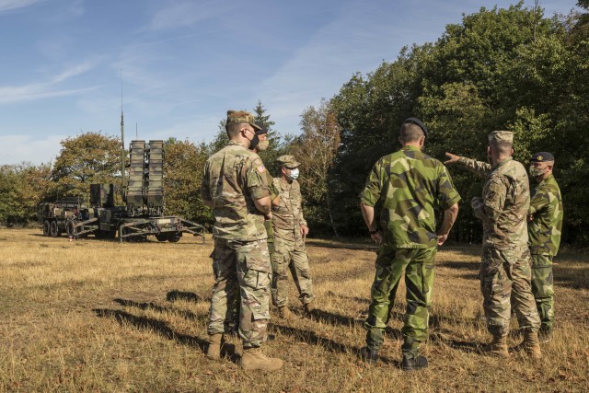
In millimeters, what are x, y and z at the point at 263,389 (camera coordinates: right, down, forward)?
(-258, 1619, 4059)

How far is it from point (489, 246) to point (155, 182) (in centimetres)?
1981

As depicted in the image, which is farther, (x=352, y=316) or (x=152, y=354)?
(x=352, y=316)

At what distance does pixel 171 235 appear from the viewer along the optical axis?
24.4 m

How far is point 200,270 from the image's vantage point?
1248 centimetres

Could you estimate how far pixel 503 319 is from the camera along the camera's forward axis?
4.88m

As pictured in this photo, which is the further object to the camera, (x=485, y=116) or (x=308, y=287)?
(x=485, y=116)

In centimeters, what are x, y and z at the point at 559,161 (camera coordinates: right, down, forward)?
(1066, -141, 1952)

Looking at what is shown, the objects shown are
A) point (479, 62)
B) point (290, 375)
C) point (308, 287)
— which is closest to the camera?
point (290, 375)

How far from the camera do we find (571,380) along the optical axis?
437cm

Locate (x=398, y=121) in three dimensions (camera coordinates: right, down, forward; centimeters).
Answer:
(728, -526, 3378)

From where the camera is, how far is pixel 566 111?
19000 millimetres

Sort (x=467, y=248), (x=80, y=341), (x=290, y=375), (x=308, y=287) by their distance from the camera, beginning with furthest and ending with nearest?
(x=467, y=248) → (x=308, y=287) → (x=80, y=341) → (x=290, y=375)

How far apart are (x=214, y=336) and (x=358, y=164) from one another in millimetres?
34047

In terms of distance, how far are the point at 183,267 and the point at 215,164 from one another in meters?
8.71

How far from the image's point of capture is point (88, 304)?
25.7ft

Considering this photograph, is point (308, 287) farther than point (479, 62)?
No

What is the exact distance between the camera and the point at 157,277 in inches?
439

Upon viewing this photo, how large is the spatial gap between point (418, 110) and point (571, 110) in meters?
11.9

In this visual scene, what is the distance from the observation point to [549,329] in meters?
5.62

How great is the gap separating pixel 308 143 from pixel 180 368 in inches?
1365

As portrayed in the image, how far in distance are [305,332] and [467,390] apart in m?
2.24

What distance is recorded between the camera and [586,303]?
823cm
